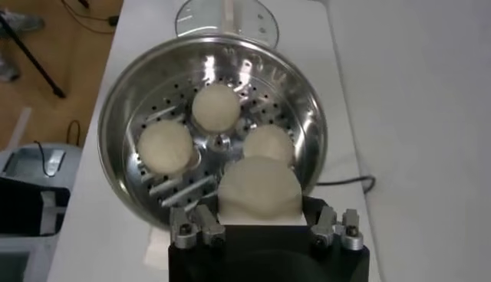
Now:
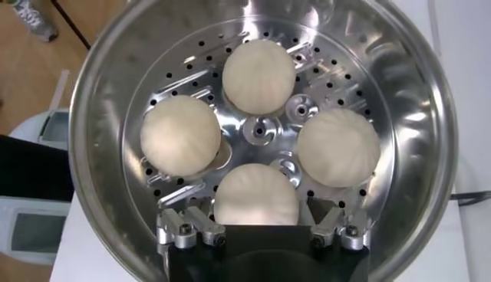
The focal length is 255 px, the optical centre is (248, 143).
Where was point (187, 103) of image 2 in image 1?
[170, 126]
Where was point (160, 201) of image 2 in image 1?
[151, 193]
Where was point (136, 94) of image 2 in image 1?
[131, 121]
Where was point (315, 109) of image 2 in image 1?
[254, 125]
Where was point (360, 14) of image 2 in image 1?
[277, 68]
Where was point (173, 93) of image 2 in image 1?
[158, 119]
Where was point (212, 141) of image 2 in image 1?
[188, 150]
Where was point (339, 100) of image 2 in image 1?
[270, 120]
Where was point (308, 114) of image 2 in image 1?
[250, 129]
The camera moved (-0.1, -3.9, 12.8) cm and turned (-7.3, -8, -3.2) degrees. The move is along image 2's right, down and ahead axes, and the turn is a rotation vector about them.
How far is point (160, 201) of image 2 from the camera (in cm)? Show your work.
Same point in image 1: (151, 193)
Lens distortion: small
With the camera's turn undone = (151, 193) rotated by (7.3, 8, 3.2) degrees = (190, 154)
Disparity in y = 154 - 201 = -47 px
Pixels from centre = 154 - 143 = 11 px
Depth = (focal length * move down - pixels from centre * move ahead) / disparity = (255 * (-3.9) - 11 * 12.8) / (-47) = (-994.5 - 140.8) / (-47) = -1135.3 / (-47) = 24.2 cm
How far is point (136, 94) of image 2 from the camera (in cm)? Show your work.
Same point in image 1: (131, 121)
Lens distortion: small
With the camera's turn undone = (131, 121) rotated by (7.3, 8, 3.2) degrees = (172, 84)
Disparity in x = 172 - 136 = 36 px
Pixels from centre = 172 - 248 = -76 px
Depth = (focal length * move right - pixels from centre * move ahead) / disparity = (255 * (-0.1) - (-76) * 12.8) / 36 = (-25.5 - (-972.8)) / 36 = 947.3 / 36 = 26.3 cm
